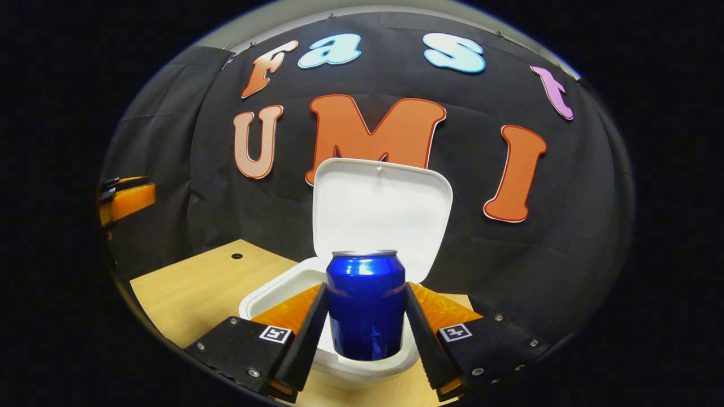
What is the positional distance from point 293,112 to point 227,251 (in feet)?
2.335

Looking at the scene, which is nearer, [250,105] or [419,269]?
[419,269]

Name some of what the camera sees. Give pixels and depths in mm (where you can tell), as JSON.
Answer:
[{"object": "white bin", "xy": [271, 294], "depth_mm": 201}, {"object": "light wooden desk", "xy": [186, 288]}, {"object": "blue can", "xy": [366, 308], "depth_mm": 104}]

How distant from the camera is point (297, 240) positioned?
2.040ft

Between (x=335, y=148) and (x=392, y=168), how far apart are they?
0.270m

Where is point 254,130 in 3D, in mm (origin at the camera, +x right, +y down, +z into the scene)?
(-389, -316, 505)

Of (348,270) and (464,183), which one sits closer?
(348,270)

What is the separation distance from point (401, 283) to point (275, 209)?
595mm

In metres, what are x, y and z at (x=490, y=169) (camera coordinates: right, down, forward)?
(0.304, -0.105, 0.345)

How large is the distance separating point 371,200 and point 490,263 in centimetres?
48.1

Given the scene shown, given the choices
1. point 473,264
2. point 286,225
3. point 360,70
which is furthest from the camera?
point 286,225

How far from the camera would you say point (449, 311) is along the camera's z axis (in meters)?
0.087

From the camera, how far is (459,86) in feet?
0.938

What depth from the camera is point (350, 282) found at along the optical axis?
0.358 ft

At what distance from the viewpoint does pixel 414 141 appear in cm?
37.2

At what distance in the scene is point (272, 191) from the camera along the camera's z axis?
1.874 ft

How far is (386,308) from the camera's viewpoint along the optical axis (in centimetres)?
10.7

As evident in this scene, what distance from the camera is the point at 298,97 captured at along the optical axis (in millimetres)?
416
